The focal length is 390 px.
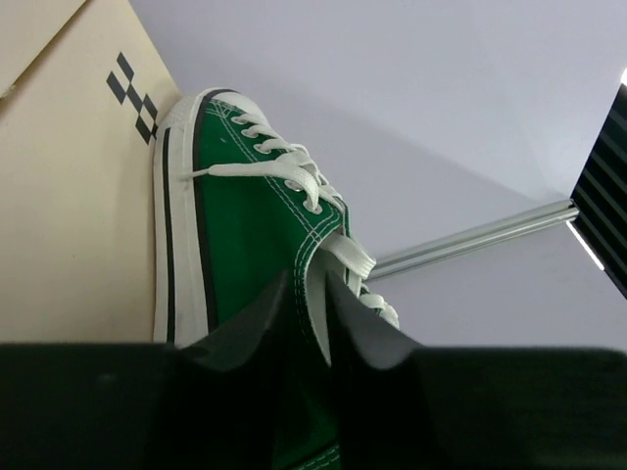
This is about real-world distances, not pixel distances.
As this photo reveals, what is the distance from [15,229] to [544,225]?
2.668 ft

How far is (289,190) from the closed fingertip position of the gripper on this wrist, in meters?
0.048

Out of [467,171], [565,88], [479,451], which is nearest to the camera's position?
[479,451]

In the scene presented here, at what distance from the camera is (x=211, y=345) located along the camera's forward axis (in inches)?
3.22

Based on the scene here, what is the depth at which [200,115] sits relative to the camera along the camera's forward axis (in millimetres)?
216

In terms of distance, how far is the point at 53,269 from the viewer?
0.108 metres

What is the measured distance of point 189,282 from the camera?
15.1cm

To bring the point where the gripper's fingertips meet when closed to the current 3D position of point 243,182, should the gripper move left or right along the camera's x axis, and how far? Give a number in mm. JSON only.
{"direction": "left", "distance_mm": 30}

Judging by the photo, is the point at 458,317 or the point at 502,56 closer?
the point at 502,56

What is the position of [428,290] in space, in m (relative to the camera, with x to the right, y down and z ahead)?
(0.215, 0.100, 0.726)

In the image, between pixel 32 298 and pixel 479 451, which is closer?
pixel 479 451

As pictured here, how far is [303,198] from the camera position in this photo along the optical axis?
0.565 ft

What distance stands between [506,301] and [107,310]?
2.295 ft

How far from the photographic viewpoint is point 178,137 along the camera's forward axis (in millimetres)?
201

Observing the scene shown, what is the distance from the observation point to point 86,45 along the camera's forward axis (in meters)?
0.166

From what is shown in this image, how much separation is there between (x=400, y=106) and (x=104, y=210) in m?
0.405

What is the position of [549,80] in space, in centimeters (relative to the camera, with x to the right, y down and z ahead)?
(30.1, -20.0, 48.7)

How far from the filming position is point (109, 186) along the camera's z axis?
14.9cm

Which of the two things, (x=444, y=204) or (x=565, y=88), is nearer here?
(x=565, y=88)

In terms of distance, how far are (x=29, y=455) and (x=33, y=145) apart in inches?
4.60

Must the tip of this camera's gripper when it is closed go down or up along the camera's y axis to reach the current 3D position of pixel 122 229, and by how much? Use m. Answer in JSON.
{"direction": "up", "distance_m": 0.021}

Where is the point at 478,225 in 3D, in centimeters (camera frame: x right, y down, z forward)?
(31.1, -2.2, 72.6)

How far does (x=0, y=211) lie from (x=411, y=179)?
1.778 ft

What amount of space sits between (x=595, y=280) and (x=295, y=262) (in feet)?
2.373

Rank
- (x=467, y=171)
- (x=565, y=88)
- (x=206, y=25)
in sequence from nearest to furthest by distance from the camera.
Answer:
1. (x=206, y=25)
2. (x=565, y=88)
3. (x=467, y=171)

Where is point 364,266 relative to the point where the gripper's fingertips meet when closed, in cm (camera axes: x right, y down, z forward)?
(2.6, -0.5, 2.5)

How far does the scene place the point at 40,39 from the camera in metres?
0.137
